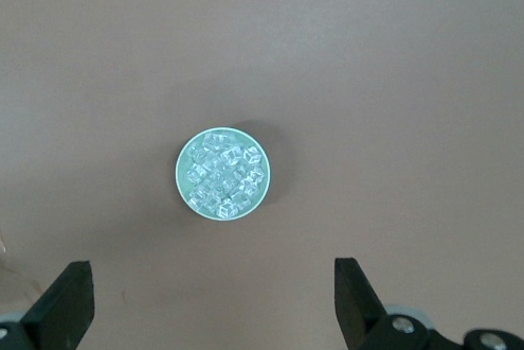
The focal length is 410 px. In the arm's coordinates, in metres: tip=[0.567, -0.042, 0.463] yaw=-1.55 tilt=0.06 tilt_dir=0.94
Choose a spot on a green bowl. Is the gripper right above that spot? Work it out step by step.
Green bowl: at (247, 141)
Spot straight below the gripper: (244, 135)
Error right in the picture ≈ 0.003 m
Error up in the picture ≈ -0.009 m
Picture right, in the arm's axes = (cos(yaw), sin(yaw)) = (cos(-1.55), sin(-1.55)) = (0.021, -1.000)
Picture up, in the arm's axes = (-sin(yaw), cos(yaw)) = (1.000, 0.021)
Move = error right × picture right + error up × picture up = 0.003 × (0.021, -1.000) + (-0.009) × (1.000, 0.021) = (-0.009, -0.003) m
New position = tip + move = (0.567, -0.042) + (-0.009, -0.003) = (0.558, -0.045) m
Distance to move = √((-0.009)² + (-0.003)²) = 0.009 m
Lined up (within 0.02 m)? 0.009 < 0.02, so yes
